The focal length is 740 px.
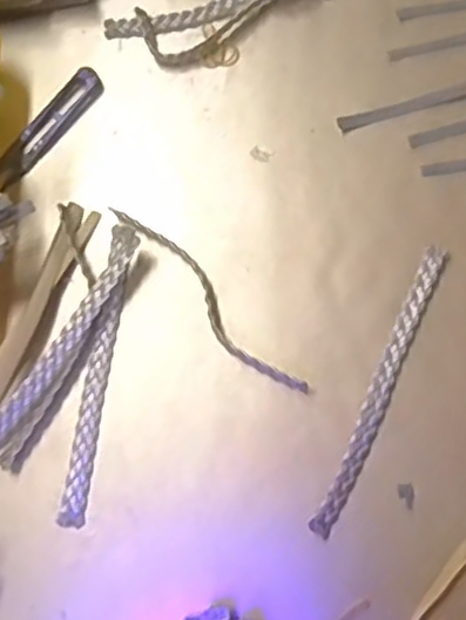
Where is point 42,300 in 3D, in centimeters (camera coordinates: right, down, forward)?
(-11.5, -0.7, 45.7)

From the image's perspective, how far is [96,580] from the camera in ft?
1.373

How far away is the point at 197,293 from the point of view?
44.7cm

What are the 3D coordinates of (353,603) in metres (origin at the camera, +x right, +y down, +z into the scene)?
(0.062, 0.148, 0.398)

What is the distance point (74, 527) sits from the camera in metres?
0.426

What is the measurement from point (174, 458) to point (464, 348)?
0.174 meters

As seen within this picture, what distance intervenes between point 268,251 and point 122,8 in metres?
0.216

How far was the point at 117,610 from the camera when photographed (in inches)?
16.27

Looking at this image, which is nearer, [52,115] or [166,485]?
[166,485]

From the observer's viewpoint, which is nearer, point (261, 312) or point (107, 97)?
point (261, 312)

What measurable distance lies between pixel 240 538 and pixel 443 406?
0.430 ft

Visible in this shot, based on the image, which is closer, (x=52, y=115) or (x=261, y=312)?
(x=261, y=312)

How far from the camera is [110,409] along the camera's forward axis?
442 millimetres

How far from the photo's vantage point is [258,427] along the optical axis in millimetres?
425

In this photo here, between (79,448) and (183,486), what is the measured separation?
0.210ft

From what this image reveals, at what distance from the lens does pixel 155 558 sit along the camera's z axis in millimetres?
419

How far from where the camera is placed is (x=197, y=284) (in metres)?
0.450

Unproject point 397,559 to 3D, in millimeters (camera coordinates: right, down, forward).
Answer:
(86, 128, 402)

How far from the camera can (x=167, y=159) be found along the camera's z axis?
47.8 cm

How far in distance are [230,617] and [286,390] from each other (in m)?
0.117
